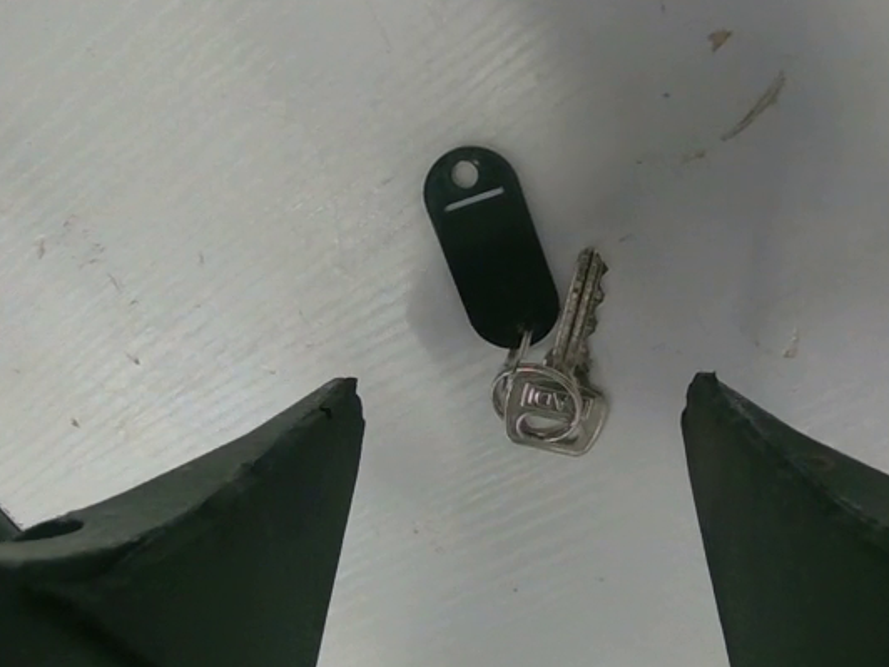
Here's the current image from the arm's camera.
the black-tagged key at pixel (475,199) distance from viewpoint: 16.2 cm
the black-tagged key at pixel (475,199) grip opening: 2.2 cm
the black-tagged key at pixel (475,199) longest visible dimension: 4.5 cm
